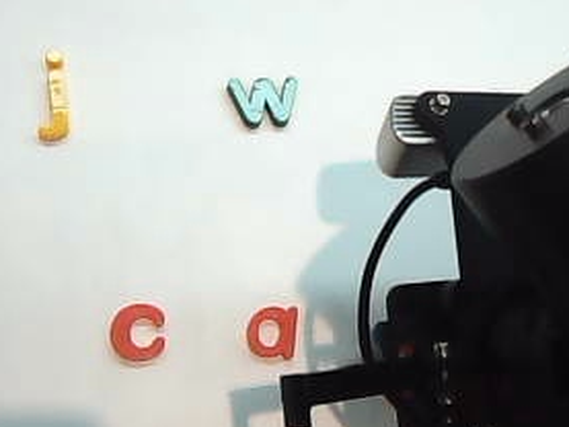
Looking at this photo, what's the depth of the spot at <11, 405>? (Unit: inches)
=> 15.5 inches, roughly.
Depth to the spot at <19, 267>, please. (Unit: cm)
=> The camera is 41.2 centimetres from the spot at <19, 267>.
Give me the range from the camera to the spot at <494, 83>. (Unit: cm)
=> The depth is 47.3 centimetres.
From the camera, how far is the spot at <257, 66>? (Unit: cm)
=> Close to 45.7 centimetres.
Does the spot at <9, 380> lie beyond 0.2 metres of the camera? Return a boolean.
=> True
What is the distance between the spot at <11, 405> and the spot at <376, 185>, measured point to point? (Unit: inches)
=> Just about 7.3 inches.
